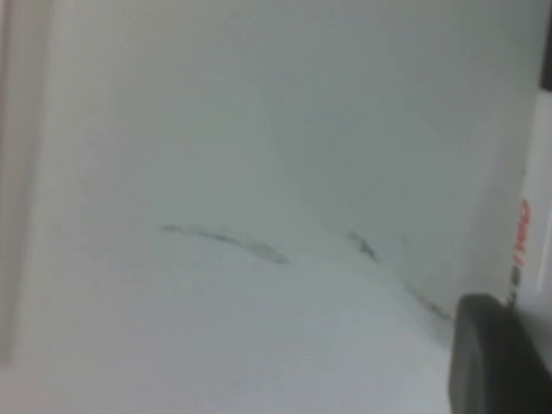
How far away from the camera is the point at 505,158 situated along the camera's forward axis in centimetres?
12.5

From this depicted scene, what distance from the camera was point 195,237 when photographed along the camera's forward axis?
0.138 meters

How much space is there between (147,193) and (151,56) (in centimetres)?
2.6

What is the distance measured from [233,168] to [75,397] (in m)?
0.062

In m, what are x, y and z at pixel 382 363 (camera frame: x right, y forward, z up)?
(0.021, 0.139, -0.031)

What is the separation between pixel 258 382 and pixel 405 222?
0.149 ft

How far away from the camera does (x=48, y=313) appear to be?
0.147m

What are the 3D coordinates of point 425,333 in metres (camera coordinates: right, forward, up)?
(0.029, 0.136, -0.025)

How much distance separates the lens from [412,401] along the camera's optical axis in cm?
14.1

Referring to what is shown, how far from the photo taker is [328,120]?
5.07 inches

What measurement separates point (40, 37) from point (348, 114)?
0.059m

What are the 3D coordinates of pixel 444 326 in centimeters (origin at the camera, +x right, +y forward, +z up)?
(3.2, 13.5, -2.3)

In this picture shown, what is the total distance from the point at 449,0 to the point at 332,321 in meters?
0.063

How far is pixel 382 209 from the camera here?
0.428 feet

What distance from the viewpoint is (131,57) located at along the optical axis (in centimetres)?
13.1

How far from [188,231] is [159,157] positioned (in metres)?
0.016

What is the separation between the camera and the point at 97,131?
5.32 inches

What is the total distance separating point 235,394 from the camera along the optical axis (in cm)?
14.5
